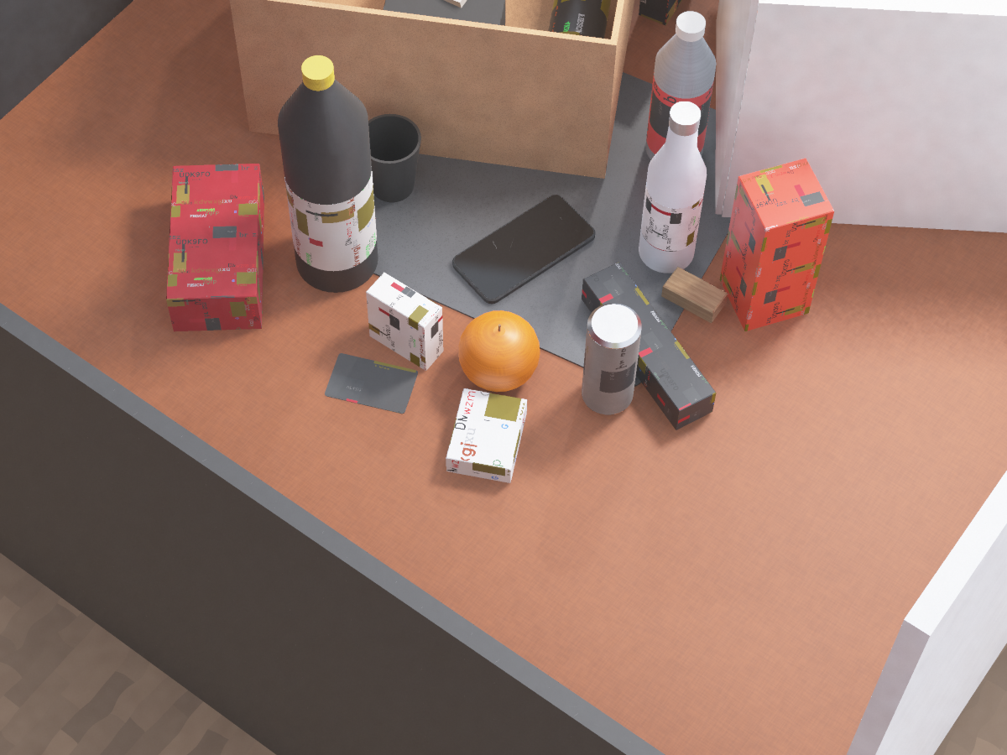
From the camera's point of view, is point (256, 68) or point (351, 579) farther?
point (256, 68)

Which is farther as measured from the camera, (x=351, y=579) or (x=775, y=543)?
(x=775, y=543)

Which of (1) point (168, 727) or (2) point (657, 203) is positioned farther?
(1) point (168, 727)

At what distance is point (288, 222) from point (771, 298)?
0.528 meters

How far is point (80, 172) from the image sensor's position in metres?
2.210

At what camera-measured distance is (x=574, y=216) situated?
2.172 metres

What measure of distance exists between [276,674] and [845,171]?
82.8cm

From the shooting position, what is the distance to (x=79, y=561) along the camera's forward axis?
2411mm

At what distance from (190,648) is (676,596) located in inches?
27.52

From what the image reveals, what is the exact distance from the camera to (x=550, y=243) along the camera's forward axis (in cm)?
215.3

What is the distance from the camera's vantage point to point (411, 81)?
2.123 meters

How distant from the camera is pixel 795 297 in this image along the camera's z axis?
6.839 ft

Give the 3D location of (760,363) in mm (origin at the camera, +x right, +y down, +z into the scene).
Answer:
(268, -14, 2089)

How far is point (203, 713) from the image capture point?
251.5 cm

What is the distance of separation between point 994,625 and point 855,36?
612 mm

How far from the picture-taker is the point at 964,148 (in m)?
2.061

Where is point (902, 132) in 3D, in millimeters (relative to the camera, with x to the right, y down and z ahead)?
(406, -250, 2045)
